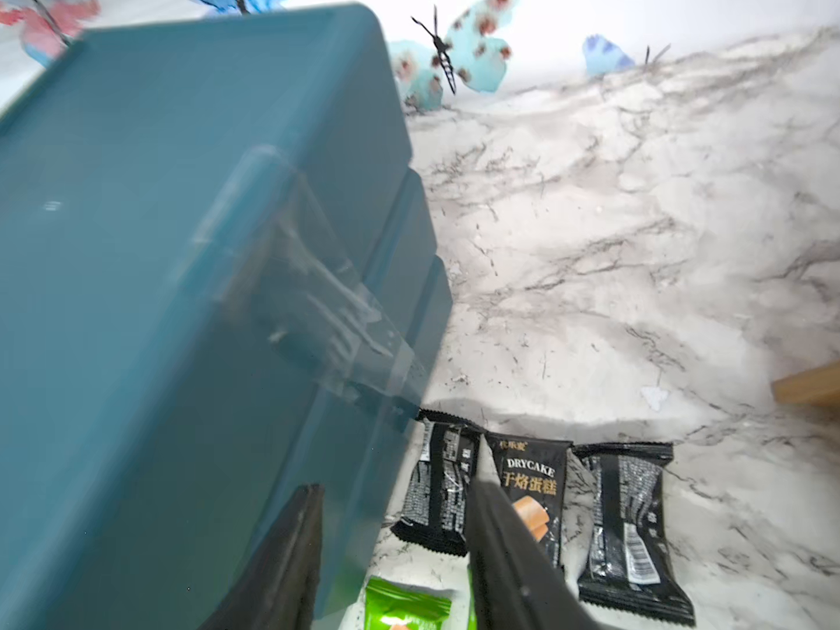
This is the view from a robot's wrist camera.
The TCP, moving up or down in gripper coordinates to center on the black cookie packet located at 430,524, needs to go 14.7 centimeters down.
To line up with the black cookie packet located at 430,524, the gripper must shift right.
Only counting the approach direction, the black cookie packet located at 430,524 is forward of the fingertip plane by 9.7 centimeters.
